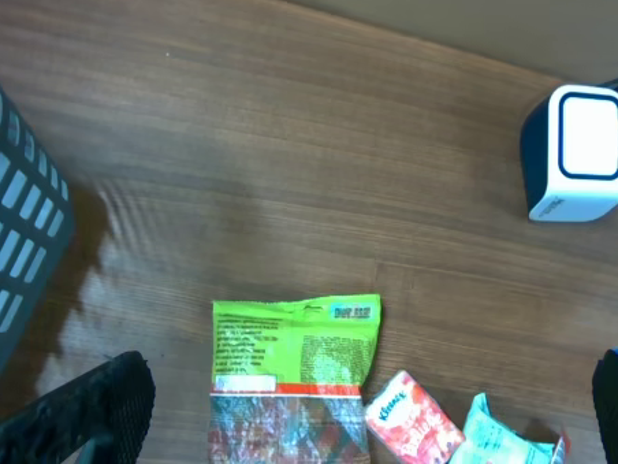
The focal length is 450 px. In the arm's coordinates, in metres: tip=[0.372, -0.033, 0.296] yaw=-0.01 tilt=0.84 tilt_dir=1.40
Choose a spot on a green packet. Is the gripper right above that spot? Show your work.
Green packet: at (296, 368)
Going straight down, the gripper lands at: (308, 385)
Error right in the image ≈ -0.010 m
Error up in the image ≈ 0.012 m
Image right, in the arm's axes = (cos(yaw), sin(yaw)) = (cos(-0.01), sin(-0.01)) = (1.000, -0.010)
Image up, in the arm's axes = (-sin(yaw), cos(yaw)) = (0.010, 1.000)
Move = error right · image right + error up · image up = -0.010 · (1.000, -0.010) + 0.012 · (0.010, 1.000) = (-0.010, 0.012) m
Goal = tip + move = (0.372, -0.033) + (-0.010, 0.012) = (0.362, -0.021) m
Length of the move = √((-0.010)² + 0.012²) = 0.016 m
Lined up (within 0.02 m)? 0.016 < 0.02, so yes
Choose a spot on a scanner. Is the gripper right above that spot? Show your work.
Scanner: at (577, 155)
Going straight down, the gripper lands at: (308, 385)
Error right in the image ≈ 0.244 m
Error up in the image ≈ 0.211 m
Image right, in the arm's axes = (cos(yaw), sin(yaw)) = (cos(-0.01), sin(-0.01)) = (1.000, -0.010)
Image up, in the arm's axes = (-sin(yaw), cos(yaw)) = (0.010, 1.000)
Move = error right · image right + error up · image up = 0.244 · (1.000, -0.010) + 0.211 · (0.010, 1.000) = (0.246, 0.209) m
Goal = tip + move = (0.372, -0.033) + (0.246, 0.209) = (0.618, 0.176) m
Length of the move = √(0.246² + 0.209²) = 0.323 m
Lined up (within 0.02 m)? 0.323 ≥ 0.02, so no
